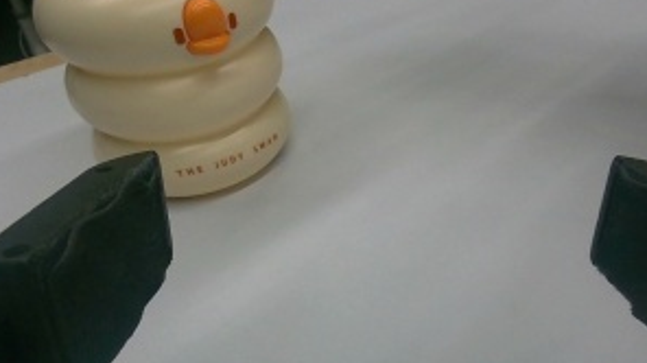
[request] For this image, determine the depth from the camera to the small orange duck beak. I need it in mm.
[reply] 185 mm
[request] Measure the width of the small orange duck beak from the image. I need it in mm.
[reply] 20 mm
